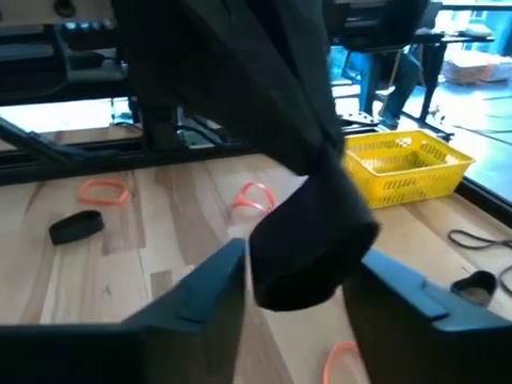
### Can you see if the yellow basket at <397, 179> is left of the fingertips?
no

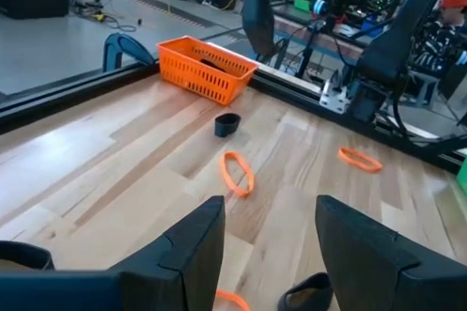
### Can you see if the orange basket at <218, 85> is left of the fingertips?
yes

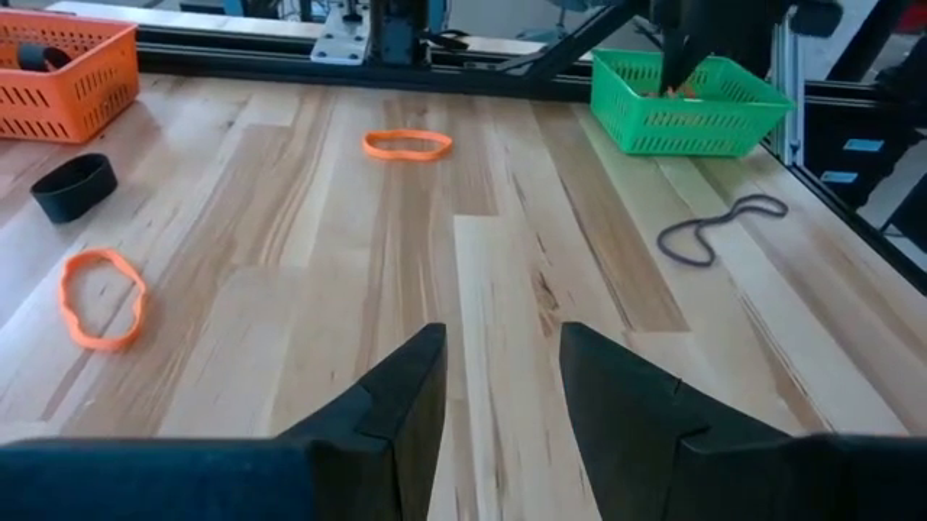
### Can you see if the green basket at <716, 123> is left of the fingertips?
no

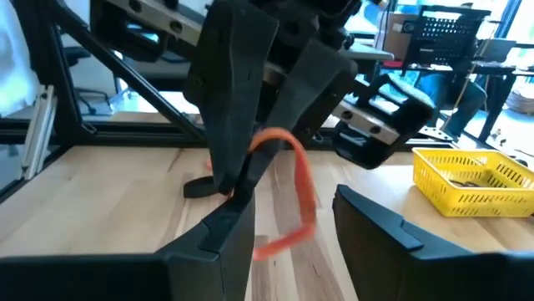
### Can you see if the yellow basket at <503, 196> is left of the fingertips?
no

